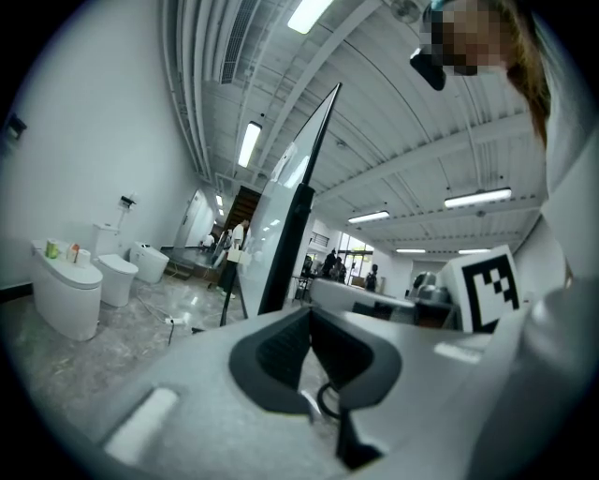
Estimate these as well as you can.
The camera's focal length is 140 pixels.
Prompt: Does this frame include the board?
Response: Yes

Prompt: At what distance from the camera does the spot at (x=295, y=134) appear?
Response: 5.9 ft

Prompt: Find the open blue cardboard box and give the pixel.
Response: Not in view

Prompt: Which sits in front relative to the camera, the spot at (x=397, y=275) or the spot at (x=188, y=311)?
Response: The spot at (x=188, y=311)

